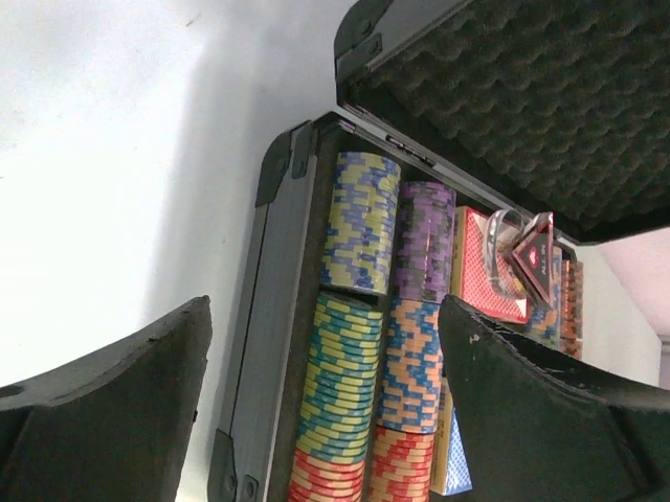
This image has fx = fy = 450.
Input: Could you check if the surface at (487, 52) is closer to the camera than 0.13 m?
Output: nope
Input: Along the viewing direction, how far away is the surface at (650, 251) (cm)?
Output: 60.0
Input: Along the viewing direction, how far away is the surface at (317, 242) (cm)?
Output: 20.3
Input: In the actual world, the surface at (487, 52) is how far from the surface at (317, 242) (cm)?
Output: 12.1
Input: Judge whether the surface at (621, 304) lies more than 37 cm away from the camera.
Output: yep
